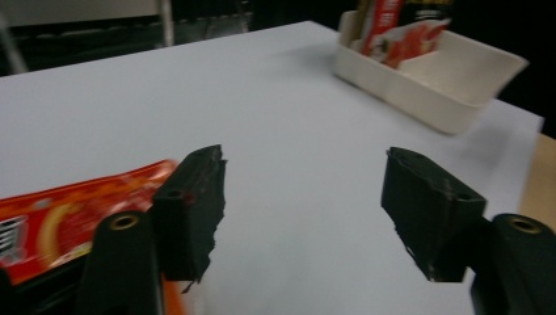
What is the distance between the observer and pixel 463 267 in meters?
0.075

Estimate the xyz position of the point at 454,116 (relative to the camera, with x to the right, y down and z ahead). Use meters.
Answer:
(0.225, -0.052, 0.358)

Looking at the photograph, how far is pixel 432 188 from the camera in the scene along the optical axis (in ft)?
0.248

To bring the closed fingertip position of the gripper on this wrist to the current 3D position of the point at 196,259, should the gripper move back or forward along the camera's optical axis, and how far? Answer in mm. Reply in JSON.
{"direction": "back", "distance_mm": 41}

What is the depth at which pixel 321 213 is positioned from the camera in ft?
0.806

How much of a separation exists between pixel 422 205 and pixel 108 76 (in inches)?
15.31

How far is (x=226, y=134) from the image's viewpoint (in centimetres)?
30.5

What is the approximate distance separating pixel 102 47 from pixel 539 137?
2.079m

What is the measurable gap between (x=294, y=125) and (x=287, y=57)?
21.0cm

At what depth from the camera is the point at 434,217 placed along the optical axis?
0.245 ft

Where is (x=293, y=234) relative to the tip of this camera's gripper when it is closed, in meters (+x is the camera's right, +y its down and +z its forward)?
(0.002, 0.054, 0.112)

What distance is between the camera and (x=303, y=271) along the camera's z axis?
203 mm

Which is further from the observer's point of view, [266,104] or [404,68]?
[404,68]

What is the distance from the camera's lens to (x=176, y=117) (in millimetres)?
313

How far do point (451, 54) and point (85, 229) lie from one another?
0.520 m

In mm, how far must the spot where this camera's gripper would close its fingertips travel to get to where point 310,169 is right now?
175

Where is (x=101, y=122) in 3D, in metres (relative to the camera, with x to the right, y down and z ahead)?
(-0.178, -0.035, 0.286)

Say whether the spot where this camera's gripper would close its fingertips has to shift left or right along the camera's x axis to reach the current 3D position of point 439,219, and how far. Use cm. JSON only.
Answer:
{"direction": "right", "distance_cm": 3.1}

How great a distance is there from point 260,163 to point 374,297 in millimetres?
150

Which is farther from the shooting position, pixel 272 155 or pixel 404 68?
pixel 404 68

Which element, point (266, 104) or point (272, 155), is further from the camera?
point (266, 104)

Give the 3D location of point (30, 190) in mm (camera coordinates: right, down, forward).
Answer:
(-187, 26, 214)

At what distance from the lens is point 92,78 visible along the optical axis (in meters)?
0.345

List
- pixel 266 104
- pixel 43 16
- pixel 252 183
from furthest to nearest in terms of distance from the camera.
pixel 43 16
pixel 266 104
pixel 252 183

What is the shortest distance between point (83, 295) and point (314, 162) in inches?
10.21

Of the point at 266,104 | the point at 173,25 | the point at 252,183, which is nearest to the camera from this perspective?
the point at 252,183

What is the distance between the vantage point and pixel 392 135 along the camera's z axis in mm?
360
